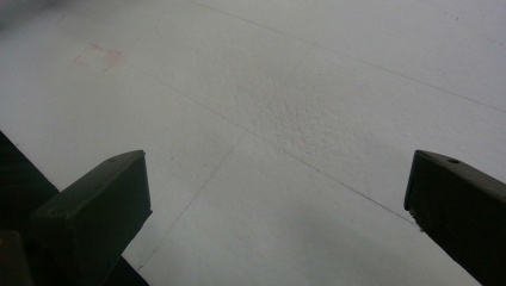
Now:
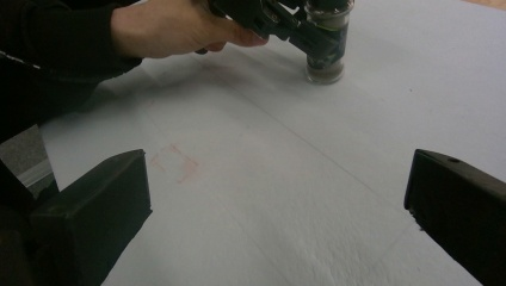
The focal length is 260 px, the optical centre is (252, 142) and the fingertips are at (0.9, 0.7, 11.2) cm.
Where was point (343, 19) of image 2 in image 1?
out of view
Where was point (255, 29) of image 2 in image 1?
out of view
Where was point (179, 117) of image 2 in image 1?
[95, 20]
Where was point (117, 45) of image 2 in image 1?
out of view
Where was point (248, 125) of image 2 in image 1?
[165, 11]
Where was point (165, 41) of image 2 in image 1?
out of view
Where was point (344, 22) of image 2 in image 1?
out of view
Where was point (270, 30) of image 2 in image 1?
out of view
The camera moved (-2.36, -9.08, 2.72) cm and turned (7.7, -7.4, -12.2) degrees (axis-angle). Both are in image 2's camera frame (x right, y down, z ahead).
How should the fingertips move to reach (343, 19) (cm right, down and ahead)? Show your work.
In image 1: out of view, so can't triangulate
Estimated depth ≈ 22.0 cm
Right of the camera = (x − centre x) × depth ÷ focal length = (343 − 252) × 22.0 ÷ 260 = 7.7 cm
Down from the camera = (y − centre y) × depth ÷ focal length = (19 − 142) × 22.0 ÷ 260 = -10.4 cm
From the fingertips = (right, down, depth) − fingertips = (7.7, -10.4, 22.0) − (0.9, 0.7, 11.2) = (6.8, -11.1, 10.8) cm
Between the fingers? no
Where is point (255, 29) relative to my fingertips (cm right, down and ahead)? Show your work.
In image 1: out of view, so can't triangulate
Estimated depth ≈ 21.3 cm
Right of the camera ≈ 0.3 cm
Down from the camera ≈ -9.4 cm
From the fingertips = (right, down, depth) − fingertips = (0.3, -9.4, 21.3) − (0.9, 0.7, 11.2) = (-0.6, -10.1, 10.1) cm
Between the fingers? no
